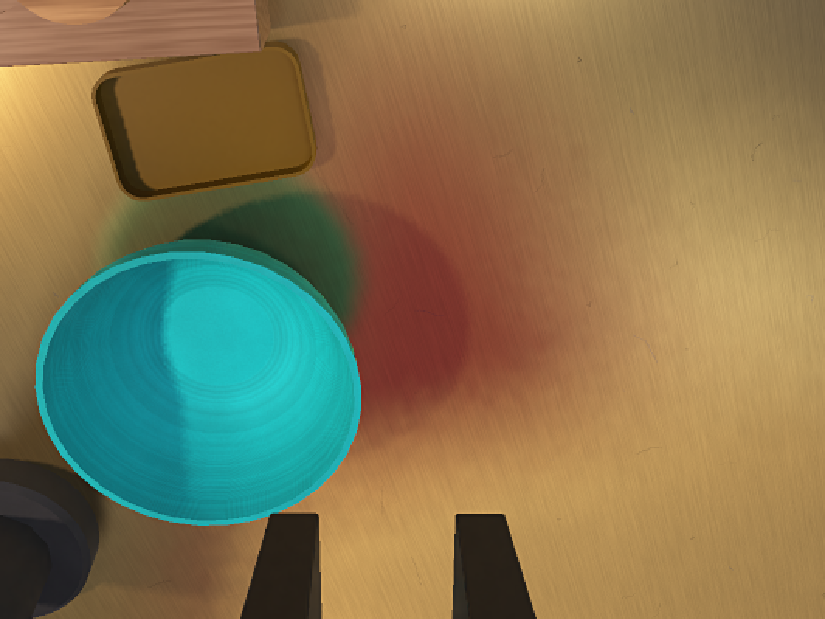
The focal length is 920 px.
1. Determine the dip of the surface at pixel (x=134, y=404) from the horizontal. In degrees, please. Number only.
49
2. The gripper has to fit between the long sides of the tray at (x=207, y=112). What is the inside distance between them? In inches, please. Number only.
2.0
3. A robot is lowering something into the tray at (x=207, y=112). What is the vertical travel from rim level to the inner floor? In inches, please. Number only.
0.3
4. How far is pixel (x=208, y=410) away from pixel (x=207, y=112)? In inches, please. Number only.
5.6
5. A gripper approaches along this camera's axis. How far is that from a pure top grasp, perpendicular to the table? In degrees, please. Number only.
28
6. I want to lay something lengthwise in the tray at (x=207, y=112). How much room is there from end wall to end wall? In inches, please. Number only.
3.2
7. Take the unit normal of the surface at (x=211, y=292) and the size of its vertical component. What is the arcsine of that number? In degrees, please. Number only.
88
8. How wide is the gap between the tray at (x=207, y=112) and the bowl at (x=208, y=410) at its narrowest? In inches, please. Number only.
0.8
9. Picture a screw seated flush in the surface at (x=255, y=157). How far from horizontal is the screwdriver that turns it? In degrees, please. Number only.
90
